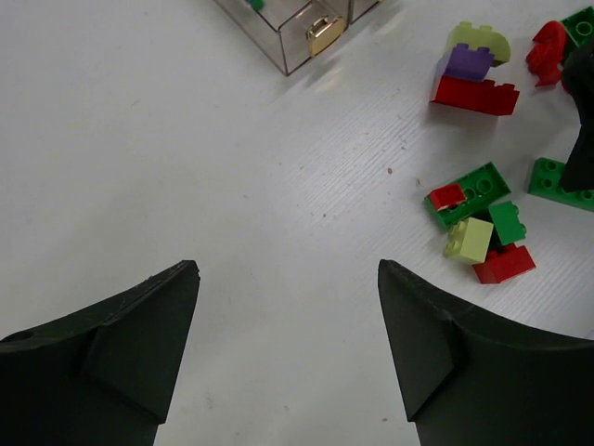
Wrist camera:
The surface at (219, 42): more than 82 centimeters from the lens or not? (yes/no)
No
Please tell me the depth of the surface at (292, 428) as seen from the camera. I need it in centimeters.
It's about 29.3 centimeters away.
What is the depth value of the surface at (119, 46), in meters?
Around 0.363 meters.
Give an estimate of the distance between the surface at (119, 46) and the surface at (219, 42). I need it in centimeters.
Approximately 10.3 centimeters.
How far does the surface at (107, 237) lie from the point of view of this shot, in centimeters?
33.0 centimeters, roughly.
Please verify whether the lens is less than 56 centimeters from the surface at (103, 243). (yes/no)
Yes
